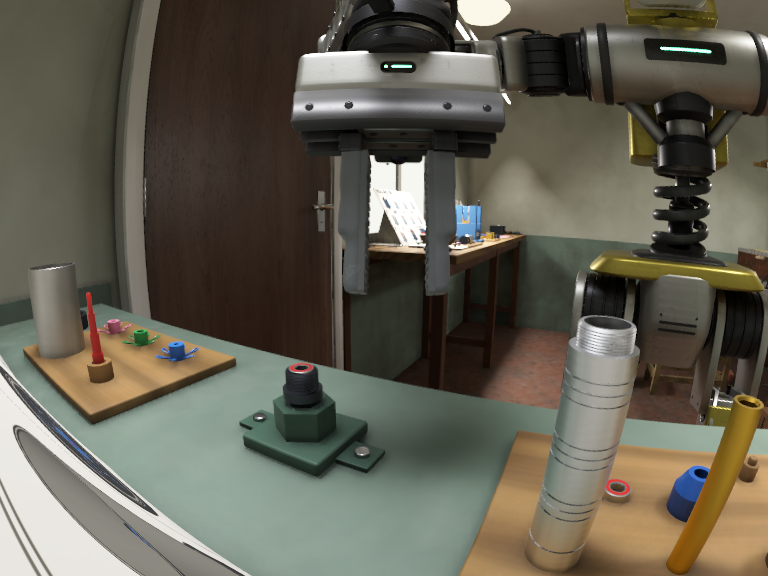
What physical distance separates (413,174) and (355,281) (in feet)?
7.661

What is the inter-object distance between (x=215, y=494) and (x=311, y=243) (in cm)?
126.5

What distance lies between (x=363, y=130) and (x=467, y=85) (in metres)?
0.060

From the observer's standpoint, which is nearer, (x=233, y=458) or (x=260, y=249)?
(x=233, y=458)

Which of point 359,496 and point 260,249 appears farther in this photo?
point 260,249

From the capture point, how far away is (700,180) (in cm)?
46.7

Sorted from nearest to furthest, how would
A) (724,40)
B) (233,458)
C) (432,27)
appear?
1. (432,27)
2. (233,458)
3. (724,40)

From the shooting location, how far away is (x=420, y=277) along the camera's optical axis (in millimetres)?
2662

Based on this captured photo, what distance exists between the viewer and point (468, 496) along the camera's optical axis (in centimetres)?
19.1

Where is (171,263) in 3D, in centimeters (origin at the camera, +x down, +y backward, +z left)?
(-6.1, -89.3, 52.5)

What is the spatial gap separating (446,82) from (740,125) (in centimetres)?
392.6

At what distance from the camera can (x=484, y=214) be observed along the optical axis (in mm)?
3533

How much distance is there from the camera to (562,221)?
126.79 inches

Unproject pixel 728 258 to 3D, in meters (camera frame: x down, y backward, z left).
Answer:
(-0.254, -2.544, -2.970)

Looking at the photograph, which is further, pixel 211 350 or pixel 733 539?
pixel 211 350

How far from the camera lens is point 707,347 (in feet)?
1.578

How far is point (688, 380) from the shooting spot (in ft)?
6.196

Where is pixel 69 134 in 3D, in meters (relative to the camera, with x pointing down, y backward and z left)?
(-0.353, -0.673, 0.724)

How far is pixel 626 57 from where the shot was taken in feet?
1.322

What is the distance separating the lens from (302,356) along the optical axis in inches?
55.81

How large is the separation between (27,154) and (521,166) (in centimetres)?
345.9

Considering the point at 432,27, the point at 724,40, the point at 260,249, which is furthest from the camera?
the point at 260,249

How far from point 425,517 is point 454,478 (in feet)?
0.124
